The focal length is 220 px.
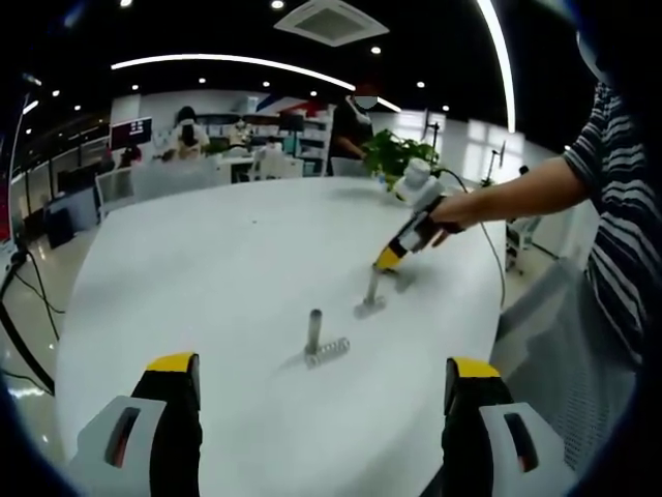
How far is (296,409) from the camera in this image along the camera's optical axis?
16.3 cm

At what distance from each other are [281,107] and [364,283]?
5.501 meters

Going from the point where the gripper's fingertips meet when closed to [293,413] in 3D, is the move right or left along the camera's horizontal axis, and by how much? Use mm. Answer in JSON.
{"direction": "left", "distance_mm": 35}

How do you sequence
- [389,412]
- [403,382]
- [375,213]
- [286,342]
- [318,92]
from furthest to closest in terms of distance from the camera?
1. [318,92]
2. [375,213]
3. [286,342]
4. [403,382]
5. [389,412]

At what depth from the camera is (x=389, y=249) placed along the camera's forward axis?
1.195ft

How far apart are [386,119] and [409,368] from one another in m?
5.880

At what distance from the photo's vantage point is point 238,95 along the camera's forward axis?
3.609 meters

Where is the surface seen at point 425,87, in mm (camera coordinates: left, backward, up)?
(-2124, -3352, 3679)

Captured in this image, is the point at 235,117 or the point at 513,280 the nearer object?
the point at 513,280

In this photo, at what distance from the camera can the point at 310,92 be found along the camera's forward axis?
14.488 ft

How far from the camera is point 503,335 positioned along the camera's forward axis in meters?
0.284

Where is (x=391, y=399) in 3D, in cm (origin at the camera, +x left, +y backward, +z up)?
(-6.3, -17.8, -14.2)

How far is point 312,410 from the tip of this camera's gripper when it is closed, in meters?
0.097

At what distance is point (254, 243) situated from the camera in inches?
17.70

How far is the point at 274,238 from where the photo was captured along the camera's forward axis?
48.0cm

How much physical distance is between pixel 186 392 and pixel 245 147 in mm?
3657

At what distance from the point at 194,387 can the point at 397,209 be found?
0.891 meters

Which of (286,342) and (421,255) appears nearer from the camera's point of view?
(286,342)

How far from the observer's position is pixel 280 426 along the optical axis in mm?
146

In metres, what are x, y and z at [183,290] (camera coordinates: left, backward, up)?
(0.224, -0.284, -0.052)

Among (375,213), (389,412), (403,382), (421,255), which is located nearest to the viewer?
(389,412)

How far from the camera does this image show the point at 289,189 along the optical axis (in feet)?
3.203

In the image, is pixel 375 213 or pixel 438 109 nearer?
pixel 375 213

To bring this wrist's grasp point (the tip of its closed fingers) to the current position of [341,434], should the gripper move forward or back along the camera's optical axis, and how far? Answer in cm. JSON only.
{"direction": "forward", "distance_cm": 2.9}

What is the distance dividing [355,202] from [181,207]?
26.76 inches

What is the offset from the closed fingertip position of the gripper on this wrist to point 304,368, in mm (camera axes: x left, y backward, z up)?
(28, -92, -58)

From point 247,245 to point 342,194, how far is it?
65.0 centimetres
